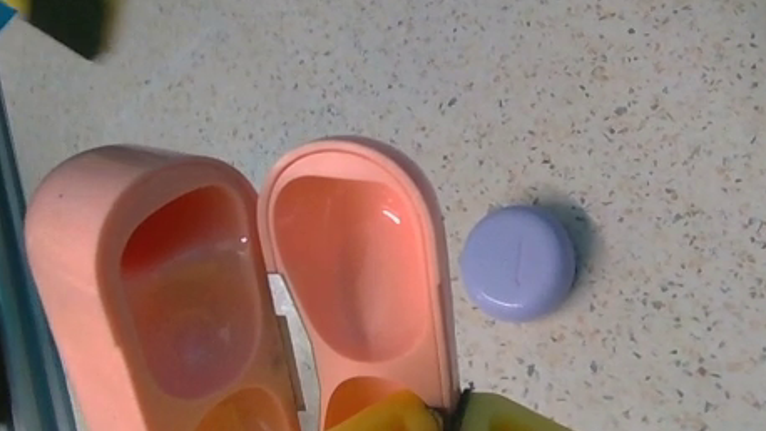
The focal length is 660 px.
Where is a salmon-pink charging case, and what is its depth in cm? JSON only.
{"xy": [153, 246], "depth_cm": 7.5}
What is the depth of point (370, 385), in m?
0.083
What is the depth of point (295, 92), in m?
0.384
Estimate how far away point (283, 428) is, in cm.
9.1
